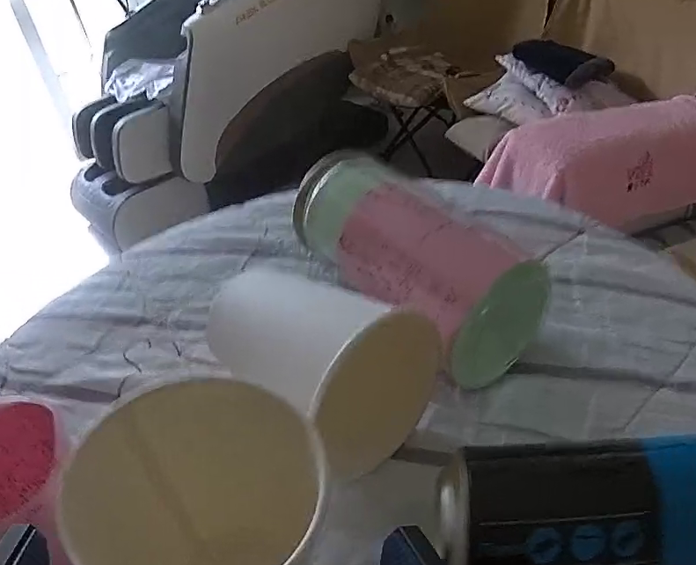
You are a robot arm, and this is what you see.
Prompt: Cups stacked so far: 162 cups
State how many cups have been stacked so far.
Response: 162 cups have been stacked so far.

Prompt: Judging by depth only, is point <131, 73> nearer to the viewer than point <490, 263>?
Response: no

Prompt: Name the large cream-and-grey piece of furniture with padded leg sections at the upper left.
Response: It looks like a massage chair.

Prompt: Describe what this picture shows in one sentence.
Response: Paper cups and cylindrical cans sit on a round table with a wrinkled, light-coloured cover, with a massage chair and a pink-draped piece of furniture in the room behind.

